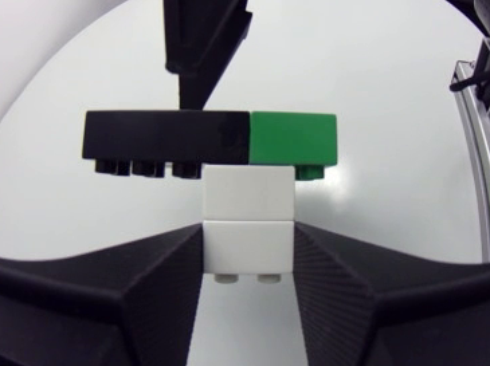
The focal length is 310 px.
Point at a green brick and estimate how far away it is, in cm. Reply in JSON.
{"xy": [291, 137], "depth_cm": 11.0}
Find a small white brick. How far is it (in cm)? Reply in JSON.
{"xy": [247, 246], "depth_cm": 10.1}
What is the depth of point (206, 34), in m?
0.10
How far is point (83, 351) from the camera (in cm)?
3.0
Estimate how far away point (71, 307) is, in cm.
3.8
